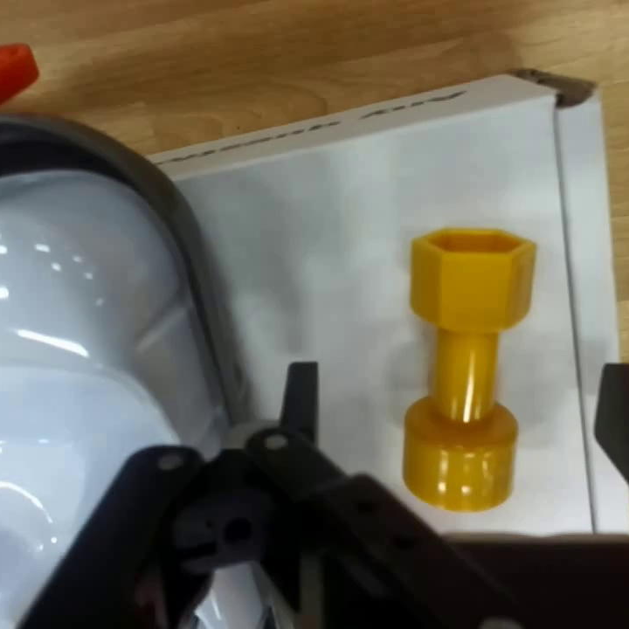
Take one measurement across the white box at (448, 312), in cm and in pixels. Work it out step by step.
Actual size ≈ 10.2 cm
Edge pixels: (236, 331), (615, 298)
Size in pixels = √((615 − 236)² + (331 − 298)²) = 380 px
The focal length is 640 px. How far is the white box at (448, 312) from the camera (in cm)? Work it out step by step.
Depth = focal length × actual size / size in pixels = 640 × 10.2 / 380 = 17.2 cm
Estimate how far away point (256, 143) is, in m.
0.213
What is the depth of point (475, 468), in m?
0.160
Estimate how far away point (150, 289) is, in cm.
13.0
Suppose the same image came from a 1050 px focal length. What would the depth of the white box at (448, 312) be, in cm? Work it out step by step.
Depth = focal length × actual size / size in pixels = 1050 × 10.2 / 380 = 28.2 cm
